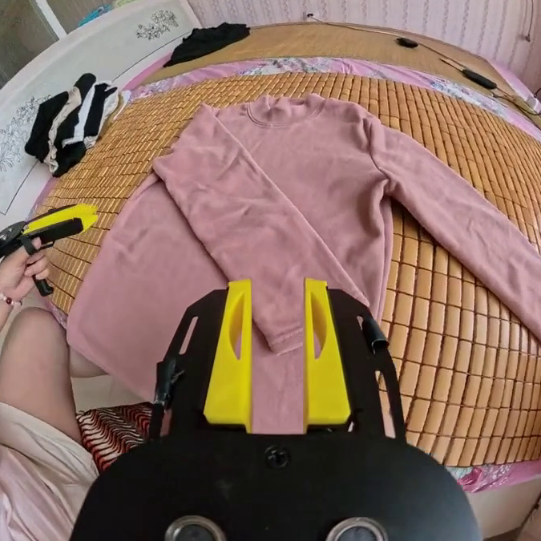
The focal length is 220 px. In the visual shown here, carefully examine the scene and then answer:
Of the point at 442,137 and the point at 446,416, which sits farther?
the point at 442,137

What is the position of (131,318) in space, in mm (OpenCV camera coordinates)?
(-225, 75, 320)

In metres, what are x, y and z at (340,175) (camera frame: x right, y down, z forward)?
(0.112, -0.155, 0.337)

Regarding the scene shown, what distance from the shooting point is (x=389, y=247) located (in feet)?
0.911

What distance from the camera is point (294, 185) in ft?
1.150

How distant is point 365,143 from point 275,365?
1.300ft

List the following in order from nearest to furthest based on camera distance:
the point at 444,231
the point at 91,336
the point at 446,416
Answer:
the point at 446,416, the point at 444,231, the point at 91,336

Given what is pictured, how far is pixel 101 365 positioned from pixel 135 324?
109mm

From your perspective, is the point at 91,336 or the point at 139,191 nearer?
the point at 91,336

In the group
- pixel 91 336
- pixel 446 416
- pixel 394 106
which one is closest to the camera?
pixel 446 416

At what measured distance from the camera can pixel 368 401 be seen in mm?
58

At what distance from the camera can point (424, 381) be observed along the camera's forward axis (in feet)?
0.697

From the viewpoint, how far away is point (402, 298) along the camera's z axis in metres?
0.256

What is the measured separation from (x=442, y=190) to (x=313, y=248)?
0.252 meters

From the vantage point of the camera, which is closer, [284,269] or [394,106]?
[284,269]

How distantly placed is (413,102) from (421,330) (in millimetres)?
565

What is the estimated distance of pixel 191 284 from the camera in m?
0.314

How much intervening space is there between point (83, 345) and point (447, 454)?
23.78 inches

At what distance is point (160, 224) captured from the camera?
37.7cm

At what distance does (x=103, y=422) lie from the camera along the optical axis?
0.323 m

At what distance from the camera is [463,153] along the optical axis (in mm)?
328

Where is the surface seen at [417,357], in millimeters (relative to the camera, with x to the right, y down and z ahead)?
(180, 104, 225)

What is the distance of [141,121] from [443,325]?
98.3 cm
